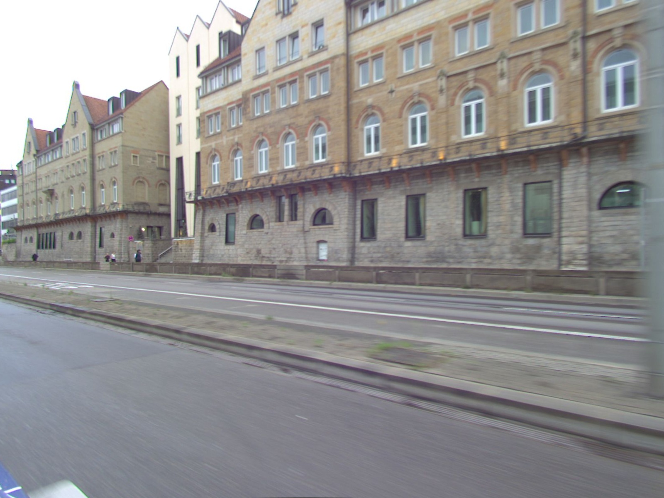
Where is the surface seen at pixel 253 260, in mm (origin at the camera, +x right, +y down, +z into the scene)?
(-5480, 774, 28703)

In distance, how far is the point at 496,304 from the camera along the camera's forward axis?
1306 cm

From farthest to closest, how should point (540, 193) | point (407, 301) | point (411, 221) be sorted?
point (411, 221), point (540, 193), point (407, 301)

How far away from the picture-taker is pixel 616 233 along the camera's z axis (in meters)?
16.7

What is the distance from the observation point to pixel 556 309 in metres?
11.9

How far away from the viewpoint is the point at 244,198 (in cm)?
2962

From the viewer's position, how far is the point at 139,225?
43.8m

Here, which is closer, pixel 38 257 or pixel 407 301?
pixel 407 301

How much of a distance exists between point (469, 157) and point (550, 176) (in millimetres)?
3641

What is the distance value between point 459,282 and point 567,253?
4.74 m

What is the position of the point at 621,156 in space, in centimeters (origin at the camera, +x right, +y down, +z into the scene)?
(1116, -350, 1671)

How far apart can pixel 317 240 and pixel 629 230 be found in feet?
49.4

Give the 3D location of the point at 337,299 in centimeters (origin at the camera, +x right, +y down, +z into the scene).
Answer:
(17, 173, 1477)

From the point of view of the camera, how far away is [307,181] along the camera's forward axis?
84.6ft

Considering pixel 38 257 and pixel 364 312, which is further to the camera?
pixel 38 257

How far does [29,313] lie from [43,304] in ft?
1.75

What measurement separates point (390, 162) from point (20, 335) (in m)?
18.9

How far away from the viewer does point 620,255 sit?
54.6 feet

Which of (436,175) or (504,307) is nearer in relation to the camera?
(504,307)

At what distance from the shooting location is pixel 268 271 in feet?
76.0

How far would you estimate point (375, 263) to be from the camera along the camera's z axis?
2330 centimetres

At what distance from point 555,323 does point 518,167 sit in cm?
1147

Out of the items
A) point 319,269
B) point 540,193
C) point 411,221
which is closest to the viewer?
point 540,193
